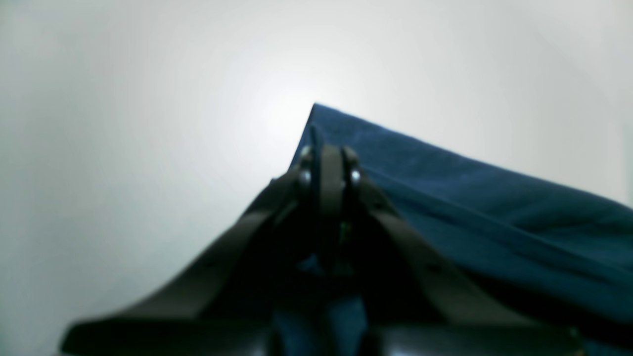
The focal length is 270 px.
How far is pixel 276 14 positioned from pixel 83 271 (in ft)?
0.642

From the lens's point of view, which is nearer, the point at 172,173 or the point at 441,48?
the point at 172,173

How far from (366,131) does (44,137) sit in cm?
18.2

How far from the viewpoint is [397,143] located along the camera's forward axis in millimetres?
165

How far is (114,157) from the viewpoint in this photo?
14.8 cm

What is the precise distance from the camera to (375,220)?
82mm

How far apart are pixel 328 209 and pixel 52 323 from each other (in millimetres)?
142

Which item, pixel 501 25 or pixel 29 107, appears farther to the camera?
pixel 501 25

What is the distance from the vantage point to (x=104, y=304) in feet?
0.418

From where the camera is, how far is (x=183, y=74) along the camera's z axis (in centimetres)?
16.9

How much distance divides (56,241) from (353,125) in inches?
6.67

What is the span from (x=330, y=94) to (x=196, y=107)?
85 millimetres

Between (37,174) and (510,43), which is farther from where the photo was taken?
(510,43)

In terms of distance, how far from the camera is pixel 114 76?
0.162 meters

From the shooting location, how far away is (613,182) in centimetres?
19.2

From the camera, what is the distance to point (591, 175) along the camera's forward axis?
0.627ft

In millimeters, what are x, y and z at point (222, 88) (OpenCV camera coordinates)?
(-63, -59, 170)

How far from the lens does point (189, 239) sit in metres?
0.141

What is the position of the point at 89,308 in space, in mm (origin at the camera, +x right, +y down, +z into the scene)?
(-111, 61, 126)

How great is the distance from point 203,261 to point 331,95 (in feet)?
0.468

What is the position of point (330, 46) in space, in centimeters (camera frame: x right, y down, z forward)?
(0.6, -9.6, 19.1)
